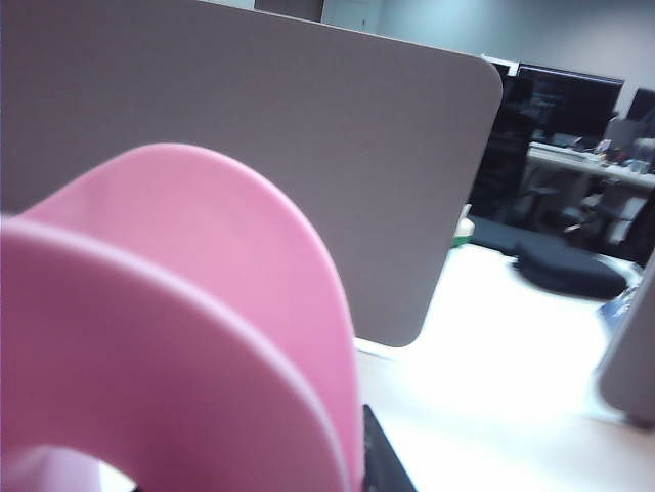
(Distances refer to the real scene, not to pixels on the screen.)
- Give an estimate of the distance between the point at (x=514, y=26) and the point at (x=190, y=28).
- Approx. 533.1 cm
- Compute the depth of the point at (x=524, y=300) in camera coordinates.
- Approx. 82.6 cm
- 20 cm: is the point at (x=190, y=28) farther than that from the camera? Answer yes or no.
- Yes
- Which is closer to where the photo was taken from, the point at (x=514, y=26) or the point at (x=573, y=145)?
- The point at (x=573, y=145)
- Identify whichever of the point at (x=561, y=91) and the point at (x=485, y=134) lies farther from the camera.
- The point at (x=561, y=91)
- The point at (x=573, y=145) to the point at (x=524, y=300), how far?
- Approx. 323.6 cm
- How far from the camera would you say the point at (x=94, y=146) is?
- Approx. 52.5 cm
